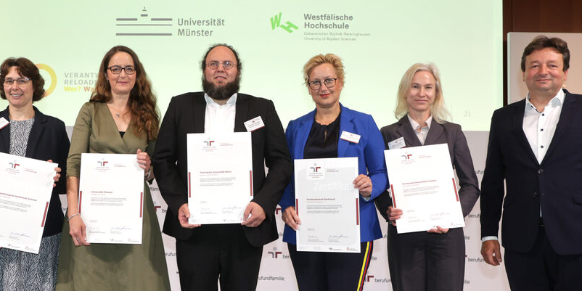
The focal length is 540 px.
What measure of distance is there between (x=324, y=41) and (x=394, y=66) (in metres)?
0.67

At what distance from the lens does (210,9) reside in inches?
194

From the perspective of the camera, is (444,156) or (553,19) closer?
(444,156)

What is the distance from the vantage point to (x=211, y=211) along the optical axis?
7.74ft

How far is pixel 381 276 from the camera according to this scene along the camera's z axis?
5171mm

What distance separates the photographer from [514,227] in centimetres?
243

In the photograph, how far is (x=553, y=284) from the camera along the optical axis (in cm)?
240

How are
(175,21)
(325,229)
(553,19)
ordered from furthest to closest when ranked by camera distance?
(553,19) → (175,21) → (325,229)

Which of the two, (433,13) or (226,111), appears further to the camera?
(433,13)

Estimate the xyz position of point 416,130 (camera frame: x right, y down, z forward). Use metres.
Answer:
(0.61, -0.07, 2.75)

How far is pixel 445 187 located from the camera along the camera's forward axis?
2.55 meters

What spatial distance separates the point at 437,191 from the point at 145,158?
1.34m

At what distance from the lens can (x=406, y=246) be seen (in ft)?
8.53

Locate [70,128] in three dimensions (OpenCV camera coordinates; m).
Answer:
(-2.08, -0.16, 4.97)

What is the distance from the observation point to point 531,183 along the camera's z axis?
2.40 meters

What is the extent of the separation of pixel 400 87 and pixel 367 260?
89 centimetres

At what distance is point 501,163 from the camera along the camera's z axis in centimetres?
261

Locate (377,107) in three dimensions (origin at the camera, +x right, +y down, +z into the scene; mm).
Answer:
(777, -347, 5026)

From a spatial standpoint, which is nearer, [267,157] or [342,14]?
[267,157]

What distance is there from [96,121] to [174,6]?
262 centimetres

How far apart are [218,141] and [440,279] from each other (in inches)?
47.2

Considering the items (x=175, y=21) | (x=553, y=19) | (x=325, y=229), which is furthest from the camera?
(x=553, y=19)

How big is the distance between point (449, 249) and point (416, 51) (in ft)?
9.27
